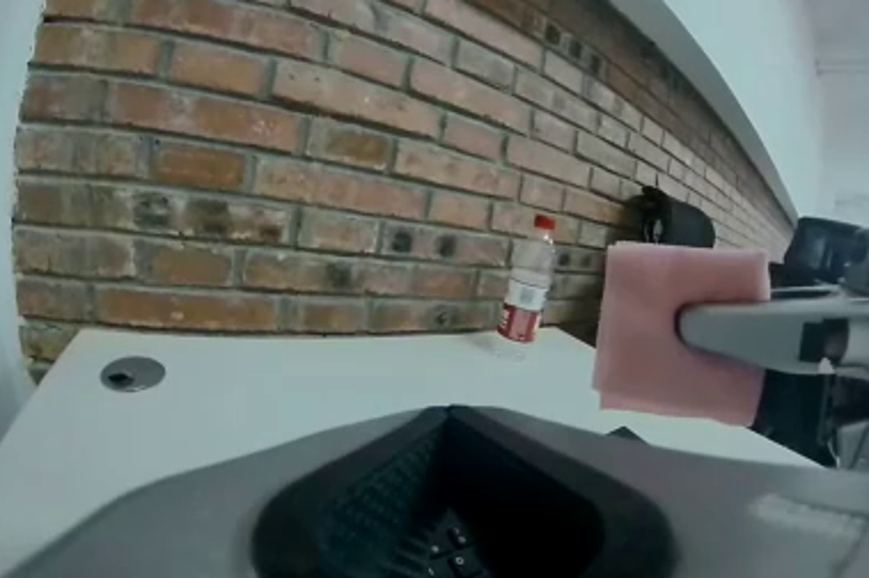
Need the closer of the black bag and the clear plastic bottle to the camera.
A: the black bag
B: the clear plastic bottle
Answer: B
